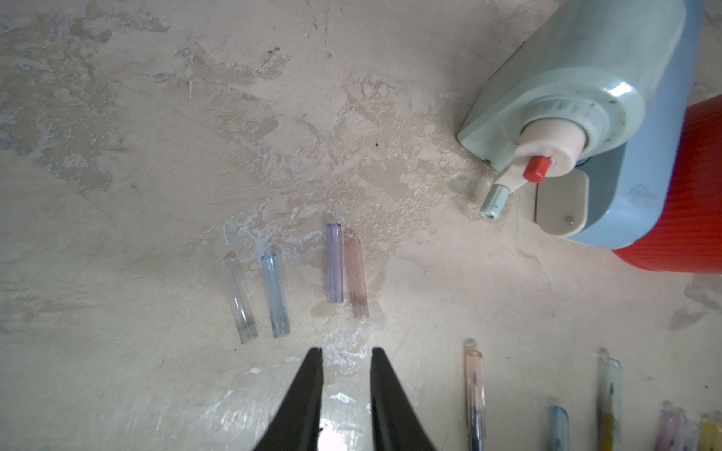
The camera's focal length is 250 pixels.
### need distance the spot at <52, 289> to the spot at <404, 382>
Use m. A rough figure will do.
About 0.21 m.

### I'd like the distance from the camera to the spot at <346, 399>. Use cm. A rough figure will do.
15 cm, roughly.

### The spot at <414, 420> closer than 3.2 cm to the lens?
no

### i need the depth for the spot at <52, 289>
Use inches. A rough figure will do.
Somewhere near 6 in.

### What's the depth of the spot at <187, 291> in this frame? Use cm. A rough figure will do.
About 15 cm from the camera.

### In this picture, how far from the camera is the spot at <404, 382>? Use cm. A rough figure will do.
About 16 cm.

